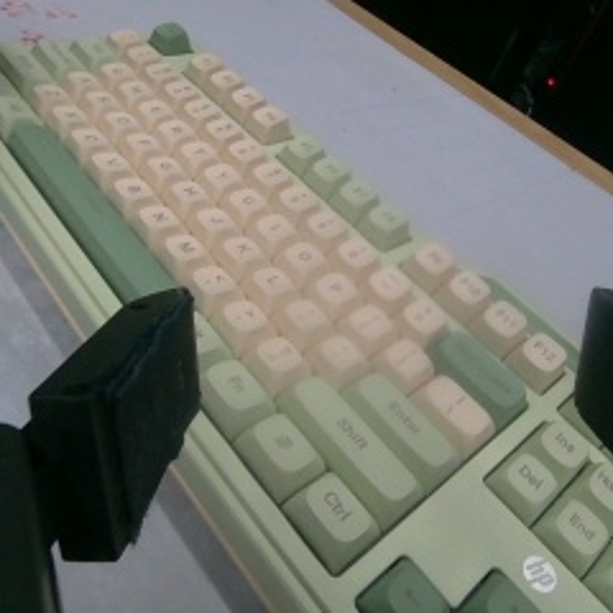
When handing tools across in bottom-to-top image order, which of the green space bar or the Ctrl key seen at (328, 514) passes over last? the green space bar
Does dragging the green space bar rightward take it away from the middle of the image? no
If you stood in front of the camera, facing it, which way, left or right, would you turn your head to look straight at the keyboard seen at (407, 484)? left
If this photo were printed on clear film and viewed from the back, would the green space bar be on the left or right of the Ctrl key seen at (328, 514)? right
